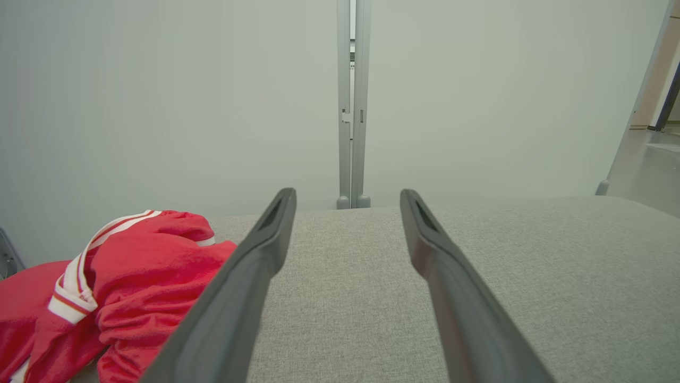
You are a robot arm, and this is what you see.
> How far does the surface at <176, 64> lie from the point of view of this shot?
Looks like 61.4 cm.
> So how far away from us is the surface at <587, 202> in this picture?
Approximately 50.9 cm.
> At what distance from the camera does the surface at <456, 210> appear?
That's 47.4 cm.
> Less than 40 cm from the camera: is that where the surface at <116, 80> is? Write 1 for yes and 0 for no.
0
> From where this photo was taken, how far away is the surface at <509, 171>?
I'd estimate 86.7 cm.
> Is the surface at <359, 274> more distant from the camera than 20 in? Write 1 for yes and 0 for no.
0
